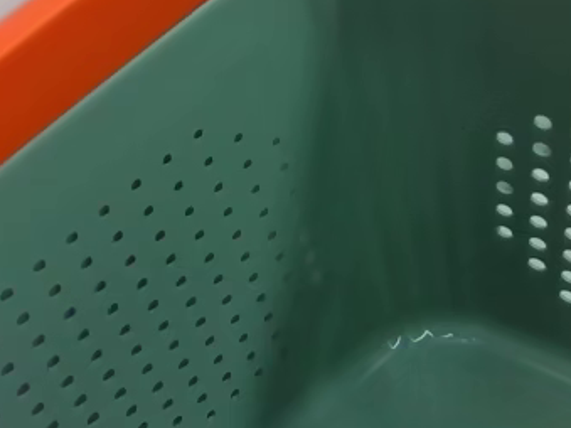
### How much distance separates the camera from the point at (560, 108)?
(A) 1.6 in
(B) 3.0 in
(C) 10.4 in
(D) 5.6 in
(C) 10.4 in

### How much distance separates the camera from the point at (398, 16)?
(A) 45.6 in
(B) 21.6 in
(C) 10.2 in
(C) 10.2 in

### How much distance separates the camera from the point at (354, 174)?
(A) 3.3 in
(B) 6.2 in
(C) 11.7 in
(C) 11.7 in

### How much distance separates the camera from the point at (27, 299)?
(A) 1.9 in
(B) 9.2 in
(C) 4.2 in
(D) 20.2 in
(B) 9.2 in

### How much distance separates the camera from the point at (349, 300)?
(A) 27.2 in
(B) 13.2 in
(B) 13.2 in

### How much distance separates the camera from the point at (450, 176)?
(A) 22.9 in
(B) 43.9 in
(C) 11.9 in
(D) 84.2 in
(C) 11.9 in

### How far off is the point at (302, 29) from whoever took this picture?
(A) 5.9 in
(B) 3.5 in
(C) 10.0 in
(C) 10.0 in

